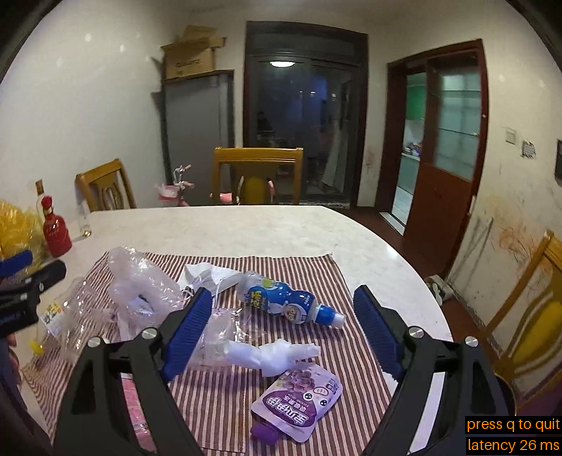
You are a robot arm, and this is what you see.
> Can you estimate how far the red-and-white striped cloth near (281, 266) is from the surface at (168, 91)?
188.1 cm.
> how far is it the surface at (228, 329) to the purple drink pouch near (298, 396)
12.6 cm.
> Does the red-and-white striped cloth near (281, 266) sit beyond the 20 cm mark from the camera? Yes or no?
Yes.
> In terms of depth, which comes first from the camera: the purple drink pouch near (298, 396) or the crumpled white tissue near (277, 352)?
The purple drink pouch.
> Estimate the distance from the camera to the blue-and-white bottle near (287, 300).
30.5 cm.
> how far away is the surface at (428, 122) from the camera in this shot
157.3 cm.
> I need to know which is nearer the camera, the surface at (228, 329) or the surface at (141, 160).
The surface at (228, 329).
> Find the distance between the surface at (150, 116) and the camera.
135.8 cm.
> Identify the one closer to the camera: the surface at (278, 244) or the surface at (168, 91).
The surface at (278, 244).
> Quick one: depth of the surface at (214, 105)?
150.4 cm.
